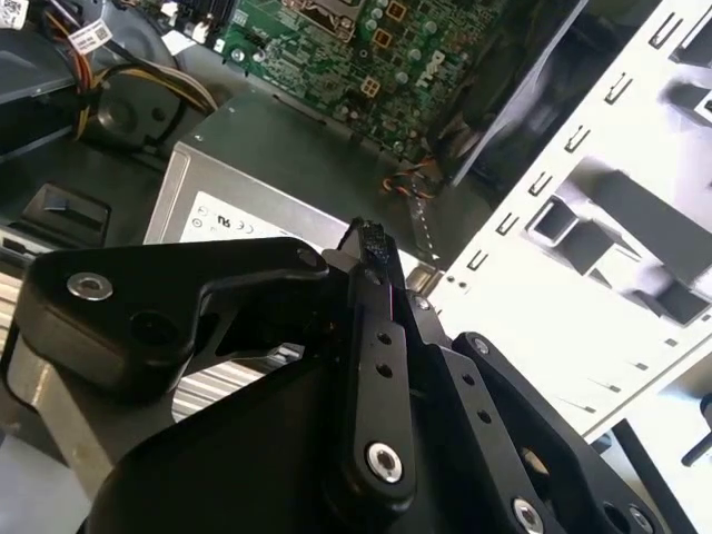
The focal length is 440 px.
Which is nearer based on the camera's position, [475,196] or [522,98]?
[522,98]

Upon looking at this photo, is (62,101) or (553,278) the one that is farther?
(553,278)

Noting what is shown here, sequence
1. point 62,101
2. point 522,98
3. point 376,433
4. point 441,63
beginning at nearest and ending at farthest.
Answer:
1. point 376,433
2. point 522,98
3. point 62,101
4. point 441,63

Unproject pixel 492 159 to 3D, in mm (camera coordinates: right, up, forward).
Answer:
(63, 49, 202)

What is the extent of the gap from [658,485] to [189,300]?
6.089ft

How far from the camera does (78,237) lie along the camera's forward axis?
22.2 cm

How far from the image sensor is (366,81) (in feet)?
1.01

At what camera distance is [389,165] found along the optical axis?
0.34m

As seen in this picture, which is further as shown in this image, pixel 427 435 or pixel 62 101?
pixel 62 101

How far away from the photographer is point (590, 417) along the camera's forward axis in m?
0.53

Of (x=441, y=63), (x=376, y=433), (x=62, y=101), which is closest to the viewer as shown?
(x=376, y=433)

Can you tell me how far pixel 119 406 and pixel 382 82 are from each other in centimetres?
29.8

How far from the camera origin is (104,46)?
0.976 ft

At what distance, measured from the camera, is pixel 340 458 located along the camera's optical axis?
2.40 inches

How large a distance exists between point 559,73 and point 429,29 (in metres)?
0.14

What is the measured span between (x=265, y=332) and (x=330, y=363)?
0.076ft

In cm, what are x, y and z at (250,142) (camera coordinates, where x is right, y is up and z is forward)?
(-5.6, 6.6, 23.7)

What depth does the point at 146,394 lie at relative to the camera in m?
0.07

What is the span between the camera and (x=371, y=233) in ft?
0.49

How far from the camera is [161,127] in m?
0.34

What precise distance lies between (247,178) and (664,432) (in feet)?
7.13

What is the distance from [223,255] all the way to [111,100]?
312 millimetres

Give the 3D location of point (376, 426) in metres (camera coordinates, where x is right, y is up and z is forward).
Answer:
(0.003, -0.025, 0.068)
